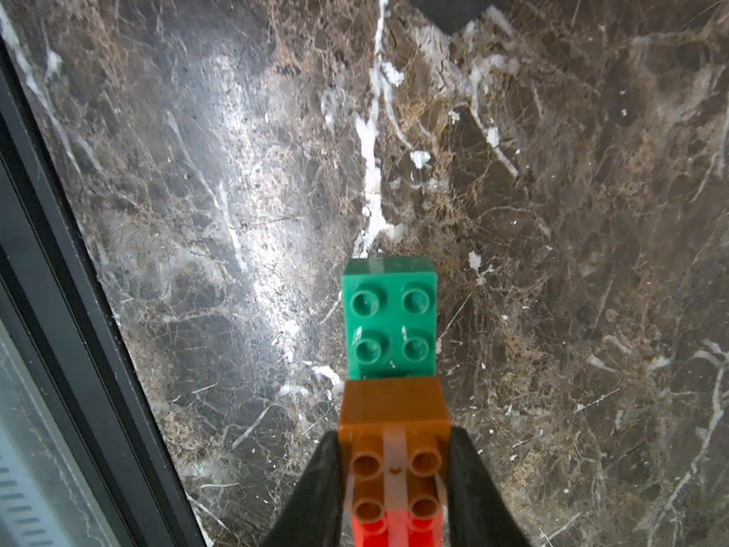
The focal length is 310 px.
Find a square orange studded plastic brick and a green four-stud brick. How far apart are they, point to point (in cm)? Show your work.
Square orange studded plastic brick: at (394, 413), depth ≈ 8.9 cm
Green four-stud brick: at (389, 322), depth ≈ 10.0 cm
Gap in the image plane ≈ 2.3 cm
Depth gap = 10.0 - 8.9 = 1.1 cm
Straight-line distance = sqrt(gap in the image plane^2 + depth gap^2) = sqrt(2.3^2 + 1.1^2) = 2.5 cm
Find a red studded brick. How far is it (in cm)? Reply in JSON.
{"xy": [394, 529], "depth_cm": 9.3}
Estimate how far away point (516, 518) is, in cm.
24.4
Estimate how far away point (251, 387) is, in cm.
20.0
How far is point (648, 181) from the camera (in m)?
0.17
